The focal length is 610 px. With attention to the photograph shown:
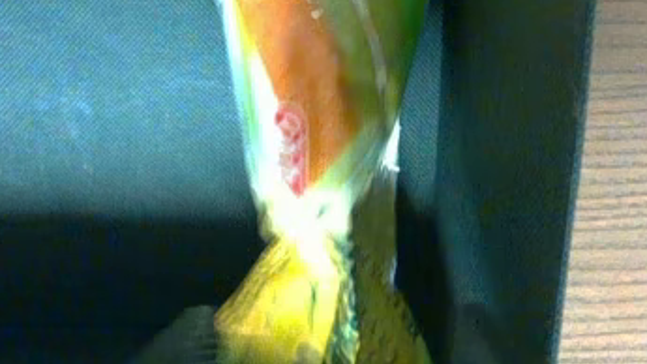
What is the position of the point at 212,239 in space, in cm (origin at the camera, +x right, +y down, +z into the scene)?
(-2.9, 1.5, 16.3)

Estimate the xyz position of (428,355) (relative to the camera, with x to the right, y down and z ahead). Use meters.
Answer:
(0.024, 0.039, 0.143)

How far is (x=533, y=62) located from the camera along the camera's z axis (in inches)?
3.48

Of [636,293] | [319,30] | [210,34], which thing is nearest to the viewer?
[319,30]

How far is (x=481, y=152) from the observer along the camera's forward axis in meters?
0.118

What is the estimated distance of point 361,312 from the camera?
0.418 feet

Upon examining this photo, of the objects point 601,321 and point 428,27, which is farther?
point 601,321

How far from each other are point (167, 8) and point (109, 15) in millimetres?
14

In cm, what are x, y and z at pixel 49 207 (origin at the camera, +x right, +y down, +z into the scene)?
(-7.1, 0.6, 15.9)

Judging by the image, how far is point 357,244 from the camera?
123 millimetres

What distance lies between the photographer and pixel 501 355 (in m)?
0.077

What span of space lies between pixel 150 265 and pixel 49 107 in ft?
0.158

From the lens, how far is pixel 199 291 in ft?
0.548

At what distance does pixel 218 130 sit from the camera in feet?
0.504

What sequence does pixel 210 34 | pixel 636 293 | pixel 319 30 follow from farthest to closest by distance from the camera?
pixel 636 293
pixel 210 34
pixel 319 30

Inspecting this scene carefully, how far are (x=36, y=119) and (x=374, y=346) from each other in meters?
0.099

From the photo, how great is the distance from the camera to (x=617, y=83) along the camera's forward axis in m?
0.156

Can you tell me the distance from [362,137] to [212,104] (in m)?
0.051

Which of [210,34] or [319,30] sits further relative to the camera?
[210,34]

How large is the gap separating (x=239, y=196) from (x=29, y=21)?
67mm

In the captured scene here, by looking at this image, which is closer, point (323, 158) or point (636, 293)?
point (323, 158)

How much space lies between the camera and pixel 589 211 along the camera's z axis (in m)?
0.167
